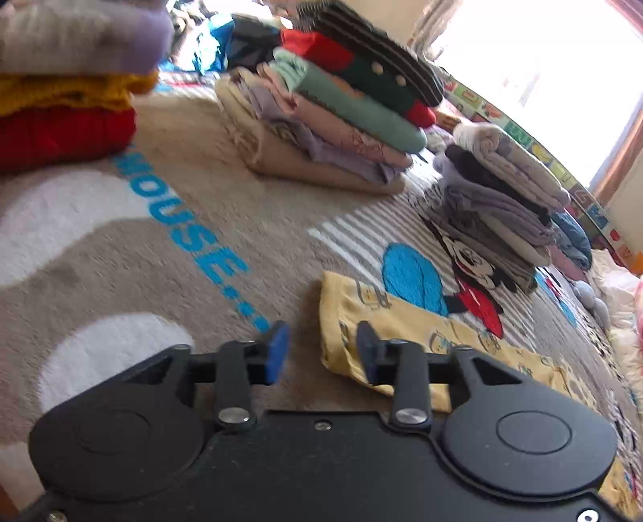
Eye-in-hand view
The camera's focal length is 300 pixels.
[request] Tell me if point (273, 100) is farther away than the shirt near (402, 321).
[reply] Yes.
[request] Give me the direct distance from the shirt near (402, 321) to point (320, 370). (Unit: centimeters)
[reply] 8.4 centimeters.
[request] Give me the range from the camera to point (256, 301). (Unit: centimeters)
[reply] 17.3 centimeters.
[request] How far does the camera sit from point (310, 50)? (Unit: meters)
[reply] 0.254 meters.
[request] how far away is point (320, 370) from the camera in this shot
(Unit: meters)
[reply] 0.160 meters.
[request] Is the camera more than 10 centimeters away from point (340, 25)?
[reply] Yes.
